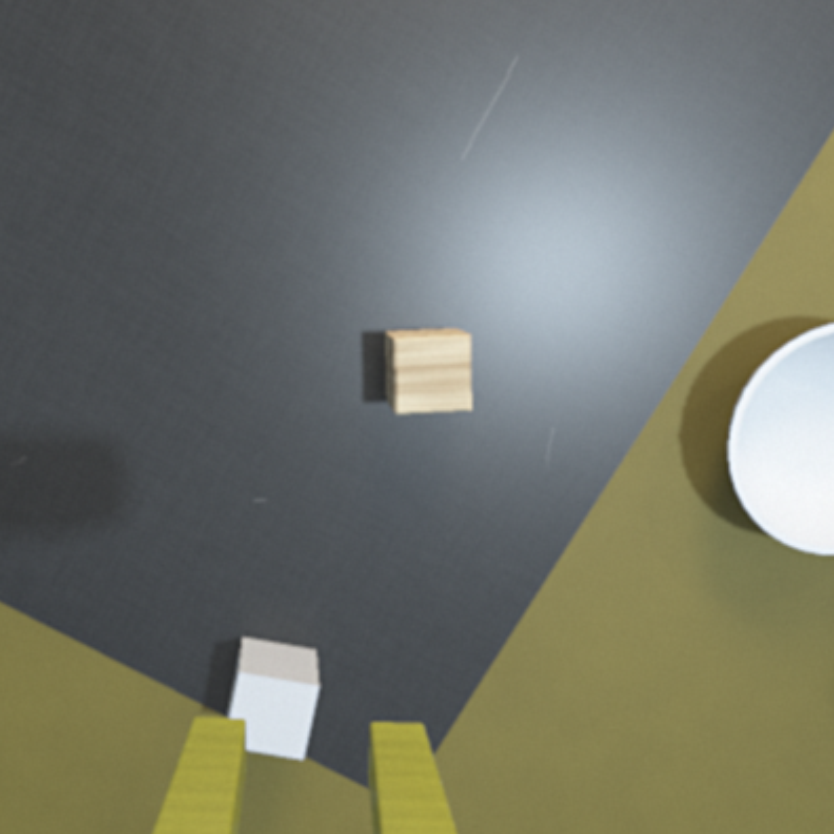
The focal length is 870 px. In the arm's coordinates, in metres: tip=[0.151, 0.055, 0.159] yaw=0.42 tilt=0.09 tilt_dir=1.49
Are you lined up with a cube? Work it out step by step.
Cube: pixel (428, 371)
Going straight down, the gripper lands at: (291, 432)
Offset right in the image ≈ 0.051 m
Offset up in the image ≈ 0.031 m
Image right, in the arm's axes = (cos(yaw), sin(yaw)) = (cos(0.42), sin(0.42)) = (0.913, 0.408)
Image up, in the arm's axes = (-sin(yaw), cos(yaw)) = (-0.408, 0.913)
Move = offset right × image right + offset up × image up = 0.051 × (0.913, 0.408) + 0.031 × (-0.408, 0.913) = (0.034, 0.049) m
Target = tip + move = (0.151, 0.055) + (0.034, 0.049) = (0.185, 0.104) m
Length of the move = √(0.034² + 0.049²) = 0.060 m
Lined up (within 0.02 m)? 0.060 ≥ 0.02, so no
